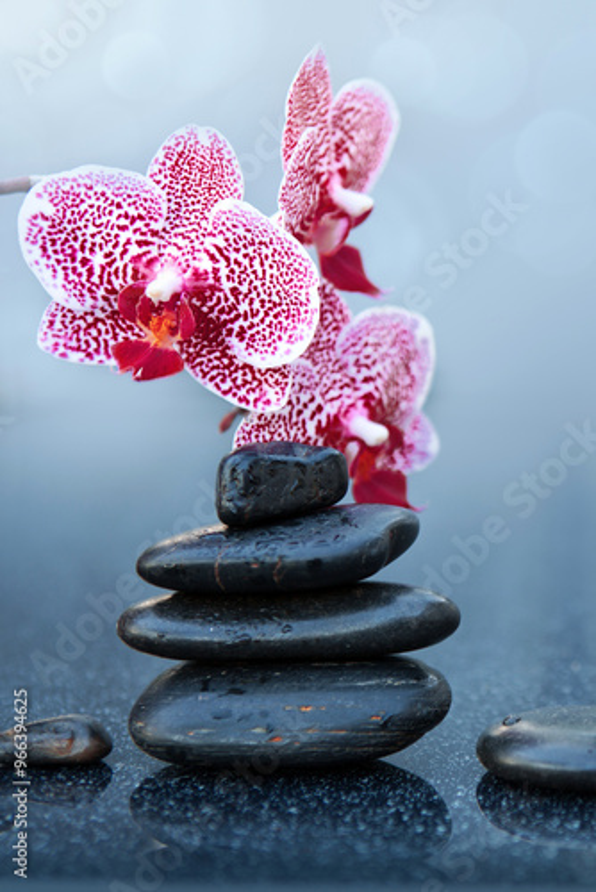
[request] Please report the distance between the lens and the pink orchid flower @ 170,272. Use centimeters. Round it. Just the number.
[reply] 39
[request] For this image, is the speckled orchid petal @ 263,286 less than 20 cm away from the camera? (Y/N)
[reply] N.
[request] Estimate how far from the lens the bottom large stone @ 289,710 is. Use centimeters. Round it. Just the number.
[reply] 39
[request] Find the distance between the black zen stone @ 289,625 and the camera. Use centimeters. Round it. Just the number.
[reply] 40
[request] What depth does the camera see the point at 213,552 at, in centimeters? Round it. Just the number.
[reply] 40
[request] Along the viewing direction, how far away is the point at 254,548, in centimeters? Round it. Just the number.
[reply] 40
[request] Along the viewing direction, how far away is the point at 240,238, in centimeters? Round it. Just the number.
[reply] 39
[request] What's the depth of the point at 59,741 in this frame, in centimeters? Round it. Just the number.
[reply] 41
